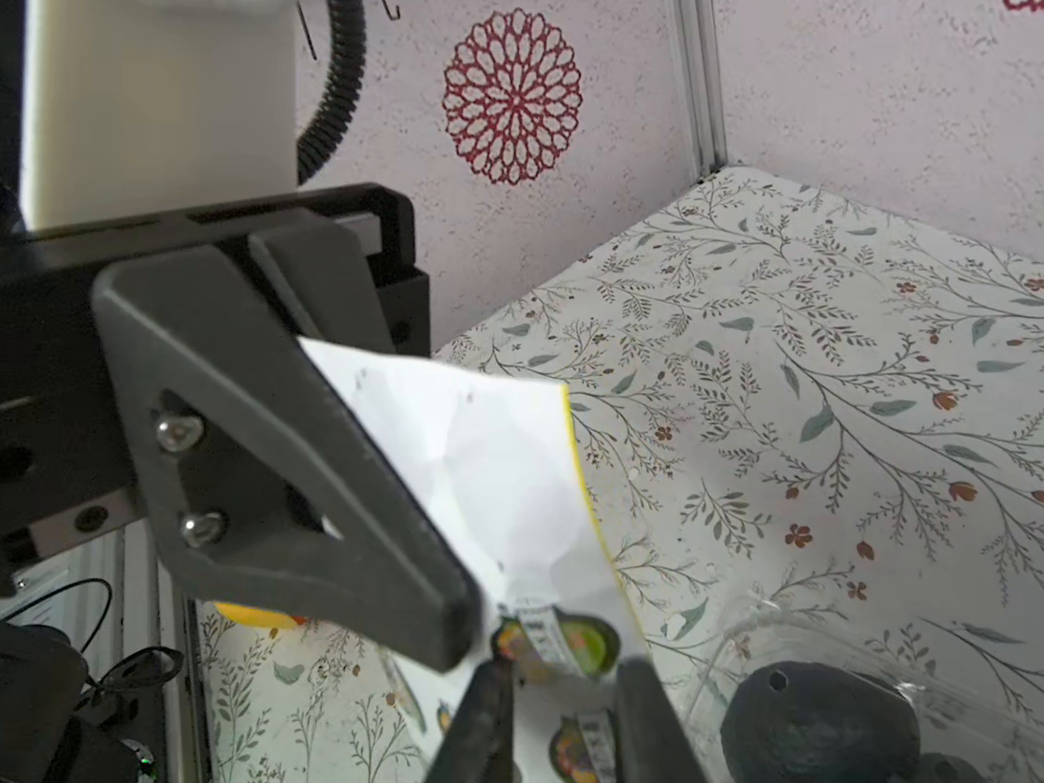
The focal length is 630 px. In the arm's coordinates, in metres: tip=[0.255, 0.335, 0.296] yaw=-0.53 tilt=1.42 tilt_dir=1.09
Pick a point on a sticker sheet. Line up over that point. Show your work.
Sticker sheet: pixel (498, 464)
Where the gripper would land: (567, 701)
Error right in the picture ~ 0.003 m
Error up in the picture ~ 0.006 m
Picture right, in the arm's axes = (cos(yaw), sin(yaw)) = (cos(-0.53), sin(-0.53)) = (0.863, -0.506)
Picture up, in the arm's axes = (-sin(yaw), cos(yaw)) = (0.506, 0.863)
Move = error right * picture right + error up * picture up = 0.003 * (0.863, -0.506) + 0.006 * (0.506, 0.863) = (0.006, 0.004) m
Target = tip + move = (0.255, 0.335) + (0.006, 0.004) = (0.261, 0.339) m
Distance to move = sqrt(0.006**2 + 0.004**2) = 0.007 m
Lined up to begin with (within 0.02 m)? 0.007 < 0.02, so yes
